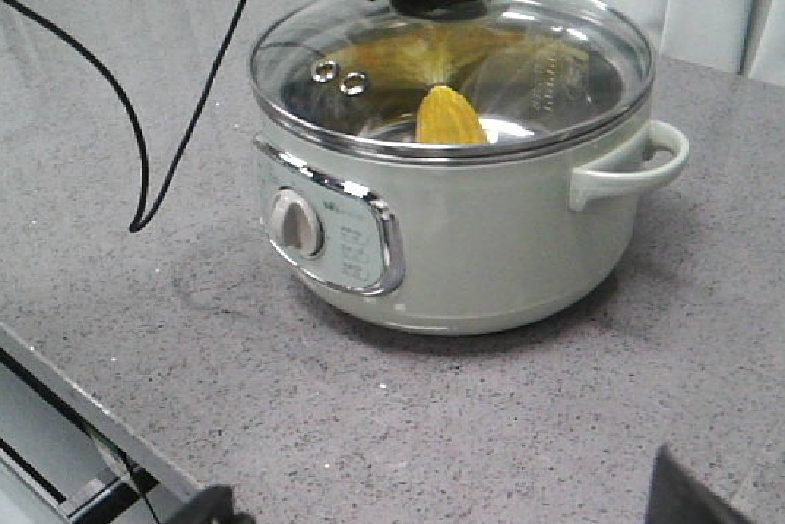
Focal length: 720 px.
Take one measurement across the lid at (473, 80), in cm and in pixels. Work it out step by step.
Real size ≈ 22.5 cm
Endpoints: (253, 80), (651, 80)
Size in the image = 651 - 253 = 398 px
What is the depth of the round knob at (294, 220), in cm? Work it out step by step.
Real size ≈ 2.8 cm
Endpoints: (272, 213), (320, 230)
Size in the image = √((320 - 272)² + (230 - 213)²) = 51 px
Depth = focal length · real size / size in the image = 720 · 2.8 / 51 = 39.5 cm
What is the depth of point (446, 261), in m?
0.385
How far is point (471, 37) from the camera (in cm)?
52.1
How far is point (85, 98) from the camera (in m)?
0.707
